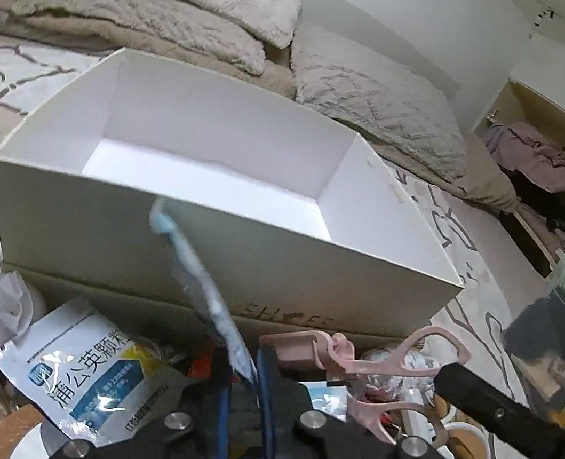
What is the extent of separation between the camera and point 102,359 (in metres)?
0.124

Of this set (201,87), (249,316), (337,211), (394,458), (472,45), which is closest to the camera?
(394,458)

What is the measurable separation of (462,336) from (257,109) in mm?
406

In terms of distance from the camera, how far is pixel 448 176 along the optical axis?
38.89 inches

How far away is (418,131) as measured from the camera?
3.040ft

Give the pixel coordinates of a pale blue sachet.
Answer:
(200, 292)

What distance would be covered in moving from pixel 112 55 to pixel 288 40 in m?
0.728

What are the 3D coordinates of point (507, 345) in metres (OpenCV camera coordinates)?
(0.425, 0.191, 0.473)

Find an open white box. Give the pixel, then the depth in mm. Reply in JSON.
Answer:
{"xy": [224, 238], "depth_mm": 150}

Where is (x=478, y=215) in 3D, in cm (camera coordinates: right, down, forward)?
(68.6, -6.9, 100.0)

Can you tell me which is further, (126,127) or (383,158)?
(383,158)

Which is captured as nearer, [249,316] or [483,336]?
[249,316]

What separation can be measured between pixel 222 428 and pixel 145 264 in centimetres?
10.4

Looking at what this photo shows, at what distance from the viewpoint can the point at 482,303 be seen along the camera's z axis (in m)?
0.522

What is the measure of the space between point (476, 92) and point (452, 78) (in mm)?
172

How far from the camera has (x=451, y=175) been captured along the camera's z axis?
0.993m

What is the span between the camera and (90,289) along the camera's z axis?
152 mm

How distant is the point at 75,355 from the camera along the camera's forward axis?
4.67 inches

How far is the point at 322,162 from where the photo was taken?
42.3 cm
